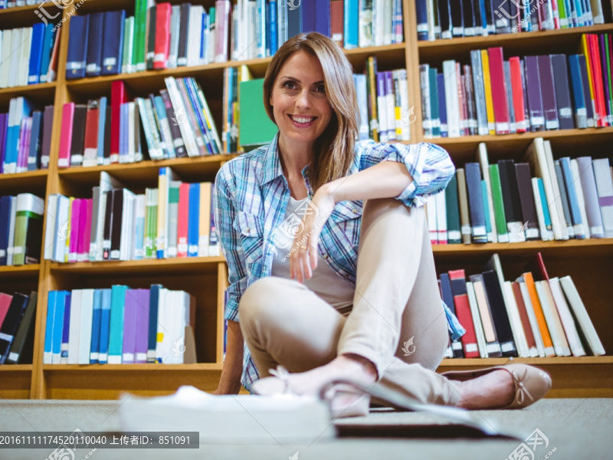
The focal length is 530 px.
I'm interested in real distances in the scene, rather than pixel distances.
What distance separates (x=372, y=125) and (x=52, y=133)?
4.06 ft

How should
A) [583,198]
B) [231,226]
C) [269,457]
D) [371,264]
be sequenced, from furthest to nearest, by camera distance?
1. [583,198]
2. [231,226]
3. [371,264]
4. [269,457]

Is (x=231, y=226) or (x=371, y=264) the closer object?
(x=371, y=264)

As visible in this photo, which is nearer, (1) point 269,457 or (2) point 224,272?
(1) point 269,457

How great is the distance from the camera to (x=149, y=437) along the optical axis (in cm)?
60

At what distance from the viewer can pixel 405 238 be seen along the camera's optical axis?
0.83 meters

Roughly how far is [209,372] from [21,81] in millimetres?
1409

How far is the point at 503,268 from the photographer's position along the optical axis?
1892mm

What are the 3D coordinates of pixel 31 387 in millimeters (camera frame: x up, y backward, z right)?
(-553, -1828, -964)

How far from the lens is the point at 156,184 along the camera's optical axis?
2.17 metres

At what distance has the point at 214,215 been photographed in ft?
4.09

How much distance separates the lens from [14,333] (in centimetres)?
190

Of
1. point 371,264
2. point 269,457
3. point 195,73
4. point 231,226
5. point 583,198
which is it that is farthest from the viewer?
point 195,73

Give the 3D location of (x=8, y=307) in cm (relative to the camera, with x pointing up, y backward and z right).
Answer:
(-28, -191, -109)

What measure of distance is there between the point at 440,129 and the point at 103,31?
1363 mm

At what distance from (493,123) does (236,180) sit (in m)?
0.98

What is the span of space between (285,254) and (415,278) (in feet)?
1.20

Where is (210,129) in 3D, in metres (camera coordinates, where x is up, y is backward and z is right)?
(0.36, -1.91, -0.35)

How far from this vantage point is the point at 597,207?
165 cm

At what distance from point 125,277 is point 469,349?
4.37 feet

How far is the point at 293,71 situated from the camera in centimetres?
123

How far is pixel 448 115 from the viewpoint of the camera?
1.79m

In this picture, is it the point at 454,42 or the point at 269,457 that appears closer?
the point at 269,457
